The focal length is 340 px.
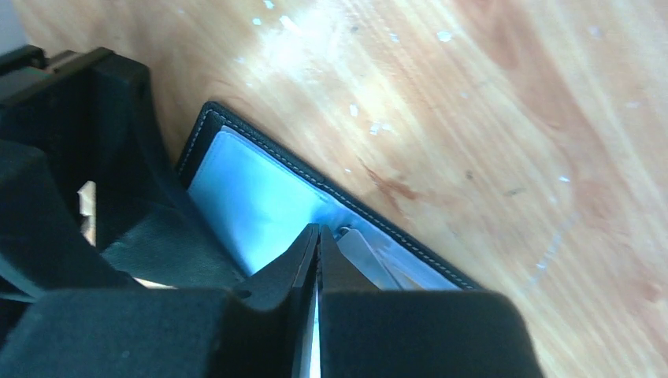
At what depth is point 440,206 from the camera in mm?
140

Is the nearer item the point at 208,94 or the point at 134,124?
the point at 134,124

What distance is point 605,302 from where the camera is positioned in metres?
0.14

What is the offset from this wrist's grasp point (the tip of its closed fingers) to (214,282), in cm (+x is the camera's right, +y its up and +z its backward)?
(-5.2, -2.8, -2.0)

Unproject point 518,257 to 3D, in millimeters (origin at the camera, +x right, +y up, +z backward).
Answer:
(79, -30, -142)

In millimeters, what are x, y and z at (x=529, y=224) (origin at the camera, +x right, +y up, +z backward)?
(79, -15, -135)

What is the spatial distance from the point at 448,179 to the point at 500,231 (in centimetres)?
3.2

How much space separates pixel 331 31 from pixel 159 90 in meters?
0.08

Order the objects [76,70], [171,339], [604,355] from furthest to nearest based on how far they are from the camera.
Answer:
[604,355] > [76,70] > [171,339]

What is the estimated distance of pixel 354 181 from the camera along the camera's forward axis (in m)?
0.14

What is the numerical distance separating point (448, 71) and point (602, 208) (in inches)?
3.07

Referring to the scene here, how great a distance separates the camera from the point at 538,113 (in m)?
0.12

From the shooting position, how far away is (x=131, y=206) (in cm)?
14.0

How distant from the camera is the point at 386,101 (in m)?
0.13

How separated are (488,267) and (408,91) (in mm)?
84

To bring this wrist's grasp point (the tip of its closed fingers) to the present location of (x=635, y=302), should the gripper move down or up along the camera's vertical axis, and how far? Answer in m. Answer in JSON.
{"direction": "down", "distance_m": 0.028}

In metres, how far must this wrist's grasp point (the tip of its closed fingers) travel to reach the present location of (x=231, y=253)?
0.05

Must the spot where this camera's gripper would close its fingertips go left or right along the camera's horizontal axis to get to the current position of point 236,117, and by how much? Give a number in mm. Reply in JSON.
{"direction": "left", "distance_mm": 33}

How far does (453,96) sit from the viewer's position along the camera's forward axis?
12.1 cm

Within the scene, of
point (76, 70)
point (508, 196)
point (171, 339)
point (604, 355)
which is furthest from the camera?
point (604, 355)

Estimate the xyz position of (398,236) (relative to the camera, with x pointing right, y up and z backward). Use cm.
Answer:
(3.0, -2.2, -14.8)

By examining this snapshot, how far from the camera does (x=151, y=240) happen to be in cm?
15.1

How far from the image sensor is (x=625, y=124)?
11.3cm

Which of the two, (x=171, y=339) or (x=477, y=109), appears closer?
(x=171, y=339)

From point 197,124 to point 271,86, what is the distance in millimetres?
38

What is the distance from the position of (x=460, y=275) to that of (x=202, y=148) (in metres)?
0.13

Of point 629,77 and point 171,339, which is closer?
point 171,339
